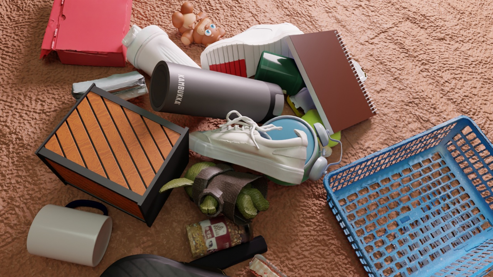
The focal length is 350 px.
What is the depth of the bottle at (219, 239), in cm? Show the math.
Edges: (189, 243), (250, 225)
Real size parallel to the image plane ~ 10.8 cm
Apparent size = sqrt((250 - 189)**2 + (243 - 225)**2) = 64 px
Distance from the camera = focal length * real size / apparent size = 350 * 10.8 / 64 = 59.1 cm
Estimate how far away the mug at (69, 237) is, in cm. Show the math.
Edges: (28, 233), (111, 233)
Real size parallel to the image plane ~ 13.4 cm
Apparent size = 111 - 28 = 83 px
Distance from the camera = focal length * real size / apparent size = 350 * 13.4 / 83 = 56.5 cm
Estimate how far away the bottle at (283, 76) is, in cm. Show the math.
Edges: (258, 63), (305, 86)
Real size parallel to the image plane ~ 10.8 cm
Apparent size = sqrt((305 - 258)**2 + (86 - 63)**2) = 52 px
Distance from the camera = focal length * real size / apparent size = 350 * 10.8 / 52 = 72.7 cm
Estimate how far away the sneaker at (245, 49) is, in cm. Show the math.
Edges: (202, 68), (297, 27)
Real size parallel to the image plane ~ 22.9 cm
Apparent size = sqrt((297 - 202)**2 + (68 - 27)**2) = 103 px
Distance from the camera = focal length * real size / apparent size = 350 * 22.9 / 103 = 77.8 cm
